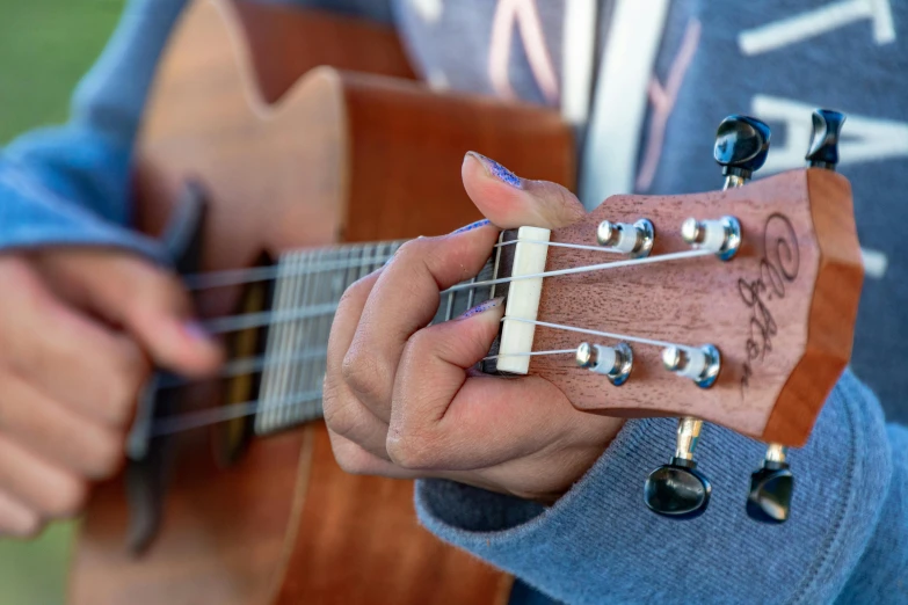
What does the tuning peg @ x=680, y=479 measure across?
roughly 1.5 centimetres
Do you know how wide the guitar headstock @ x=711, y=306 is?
roughly 7.3 centimetres
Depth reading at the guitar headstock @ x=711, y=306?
roughly 33.5 centimetres
